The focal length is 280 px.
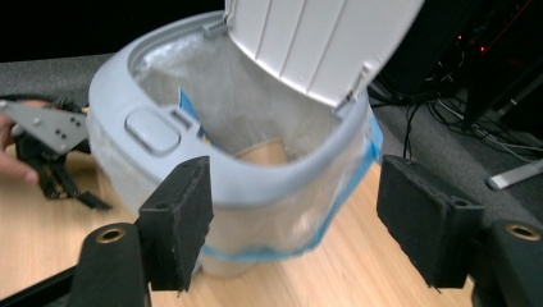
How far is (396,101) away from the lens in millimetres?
1643

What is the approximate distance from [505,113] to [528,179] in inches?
17.31

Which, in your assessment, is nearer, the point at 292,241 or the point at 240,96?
the point at 292,241

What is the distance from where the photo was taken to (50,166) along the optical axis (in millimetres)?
336

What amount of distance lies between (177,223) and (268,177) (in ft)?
0.34

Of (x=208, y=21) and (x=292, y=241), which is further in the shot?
(x=208, y=21)

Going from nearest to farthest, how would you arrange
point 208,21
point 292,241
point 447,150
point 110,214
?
1. point 292,241
2. point 208,21
3. point 110,214
4. point 447,150

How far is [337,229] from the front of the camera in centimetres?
43.0

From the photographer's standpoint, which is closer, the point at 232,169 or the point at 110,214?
the point at 232,169

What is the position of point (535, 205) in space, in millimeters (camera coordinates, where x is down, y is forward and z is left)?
(254, 1377, -1324)

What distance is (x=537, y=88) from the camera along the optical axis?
60.24 inches

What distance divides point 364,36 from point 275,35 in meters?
0.08

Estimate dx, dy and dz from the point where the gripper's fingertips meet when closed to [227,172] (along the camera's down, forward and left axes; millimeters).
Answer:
(2, 55, 35)

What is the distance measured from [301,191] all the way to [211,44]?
0.18 metres

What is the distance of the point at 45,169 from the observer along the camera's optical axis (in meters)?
0.33

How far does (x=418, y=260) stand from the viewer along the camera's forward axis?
7.8 cm

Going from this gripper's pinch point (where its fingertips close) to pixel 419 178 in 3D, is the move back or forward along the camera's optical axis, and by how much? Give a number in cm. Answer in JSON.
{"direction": "back", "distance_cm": 3.3}

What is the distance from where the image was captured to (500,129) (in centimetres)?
166.1

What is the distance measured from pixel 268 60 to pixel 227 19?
57 millimetres

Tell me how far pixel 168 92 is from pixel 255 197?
0.516ft

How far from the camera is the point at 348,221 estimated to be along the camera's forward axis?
17.40 inches

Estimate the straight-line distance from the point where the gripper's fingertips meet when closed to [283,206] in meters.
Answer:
0.07

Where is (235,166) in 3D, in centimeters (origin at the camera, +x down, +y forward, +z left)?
(0.8, 16.9, 2.1)

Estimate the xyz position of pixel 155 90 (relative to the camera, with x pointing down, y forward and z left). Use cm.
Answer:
(-5.8, 24.8, 10.3)

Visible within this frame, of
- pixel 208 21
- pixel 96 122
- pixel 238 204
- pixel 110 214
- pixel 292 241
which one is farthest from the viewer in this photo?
pixel 110 214

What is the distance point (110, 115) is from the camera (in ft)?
0.59

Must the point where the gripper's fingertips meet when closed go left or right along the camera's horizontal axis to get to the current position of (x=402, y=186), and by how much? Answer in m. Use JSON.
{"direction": "right", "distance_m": 0.031}
